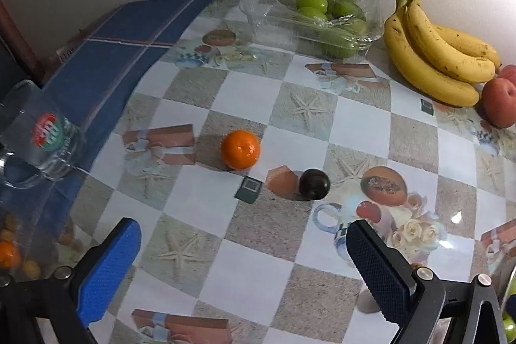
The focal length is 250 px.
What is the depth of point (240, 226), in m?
0.21
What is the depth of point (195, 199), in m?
0.23
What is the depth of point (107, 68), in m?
0.35
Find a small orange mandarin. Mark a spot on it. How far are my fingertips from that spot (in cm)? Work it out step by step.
Where the fingertips would meet: pixel (240, 211), depth: about 13.1 cm
Small orange mandarin: pixel (240, 146), depth: about 21.7 cm
Ahead = object depth - fingertip depth = 21.7 - 13.1 = 8.6 cm
Right of the fingertips: about 0.0 cm
Down from the fingertips: about -3.6 cm
Straight-line distance = sqrt(ahead^2 + right^2 + down^2) = sqrt(8.6^2 + 0.0^2 + (-3.6)^2) = 9.3 cm
